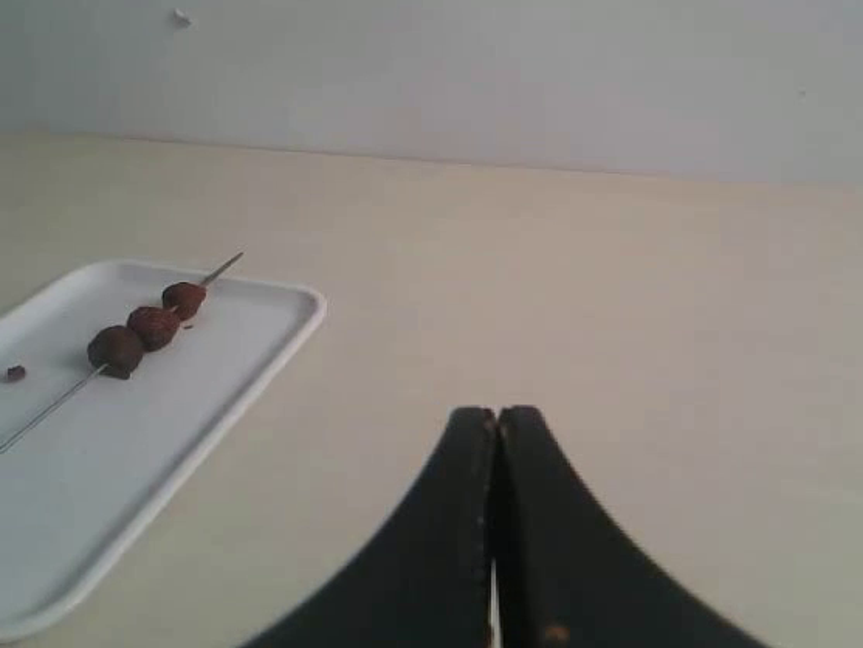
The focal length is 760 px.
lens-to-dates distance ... 45.7 cm.
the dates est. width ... 2.4 cm.
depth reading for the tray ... 44.3 cm.
